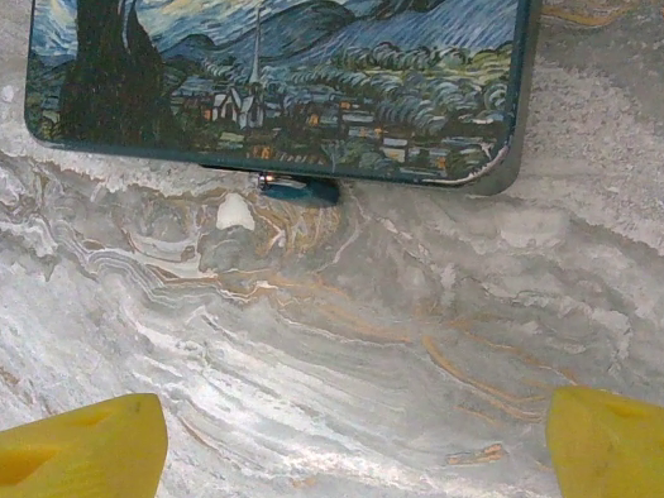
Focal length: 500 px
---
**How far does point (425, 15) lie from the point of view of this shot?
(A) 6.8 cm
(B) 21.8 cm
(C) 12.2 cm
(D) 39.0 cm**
(C)

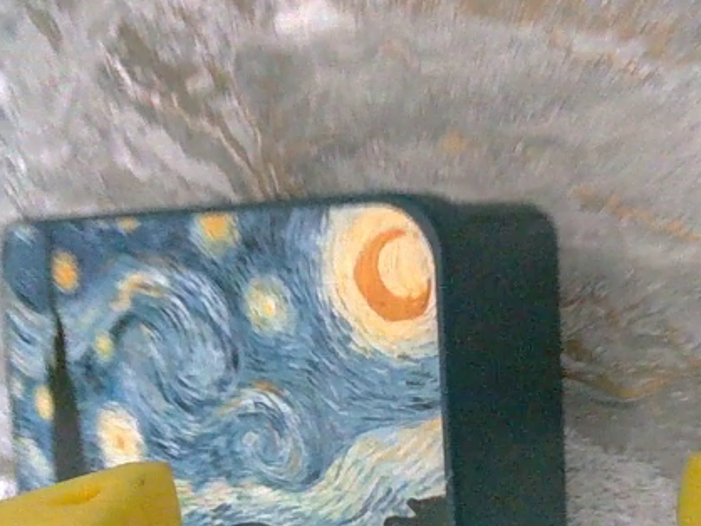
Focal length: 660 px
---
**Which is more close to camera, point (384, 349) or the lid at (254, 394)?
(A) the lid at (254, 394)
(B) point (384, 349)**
(B)

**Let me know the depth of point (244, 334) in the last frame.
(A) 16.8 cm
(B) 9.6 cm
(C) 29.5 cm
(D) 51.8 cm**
(A)

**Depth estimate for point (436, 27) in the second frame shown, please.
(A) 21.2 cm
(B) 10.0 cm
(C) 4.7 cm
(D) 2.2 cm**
(A)

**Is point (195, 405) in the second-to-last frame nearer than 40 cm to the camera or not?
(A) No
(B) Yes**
(B)

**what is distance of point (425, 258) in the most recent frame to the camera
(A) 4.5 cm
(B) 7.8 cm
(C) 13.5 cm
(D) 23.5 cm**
(C)

